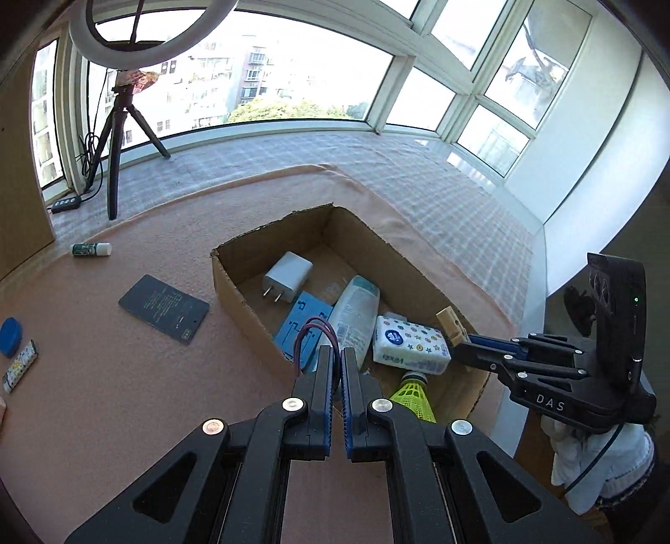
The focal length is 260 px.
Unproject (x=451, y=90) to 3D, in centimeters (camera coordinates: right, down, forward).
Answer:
(60.8, -103.6, 97.2)

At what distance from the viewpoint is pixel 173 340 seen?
8.18 inches

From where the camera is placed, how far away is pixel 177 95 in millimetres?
334

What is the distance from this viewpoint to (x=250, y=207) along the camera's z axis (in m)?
0.350

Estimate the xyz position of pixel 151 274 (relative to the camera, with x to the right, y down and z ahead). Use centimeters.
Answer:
(-20.9, -1.3, 23.7)

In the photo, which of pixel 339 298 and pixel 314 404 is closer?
pixel 314 404

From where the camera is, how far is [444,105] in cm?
106.3

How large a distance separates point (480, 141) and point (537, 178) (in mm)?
400

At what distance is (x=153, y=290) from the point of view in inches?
8.93

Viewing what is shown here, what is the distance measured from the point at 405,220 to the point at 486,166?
1.203 metres

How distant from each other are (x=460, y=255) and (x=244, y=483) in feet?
1.663

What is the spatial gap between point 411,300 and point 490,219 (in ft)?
1.912

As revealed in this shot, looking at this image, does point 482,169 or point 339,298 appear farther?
point 482,169

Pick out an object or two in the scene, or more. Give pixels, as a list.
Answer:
- hair tie [313,331]
- cardboard box [247,289]

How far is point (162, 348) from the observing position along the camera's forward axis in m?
0.198

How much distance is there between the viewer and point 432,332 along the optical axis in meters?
0.259

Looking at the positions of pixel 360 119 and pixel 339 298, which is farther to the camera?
pixel 360 119

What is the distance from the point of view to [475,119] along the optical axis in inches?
43.94
